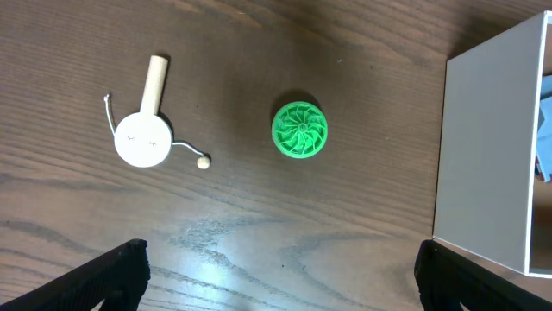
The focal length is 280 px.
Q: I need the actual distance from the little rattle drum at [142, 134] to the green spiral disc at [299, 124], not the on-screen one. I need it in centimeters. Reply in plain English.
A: The distance from the little rattle drum at [142, 134] to the green spiral disc at [299, 124] is 14.4 centimetres.
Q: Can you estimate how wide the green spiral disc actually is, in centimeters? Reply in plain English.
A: In reality, the green spiral disc is 5.1 centimetres wide.
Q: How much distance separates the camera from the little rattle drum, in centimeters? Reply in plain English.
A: The depth of the little rattle drum is 25.6 centimetres.
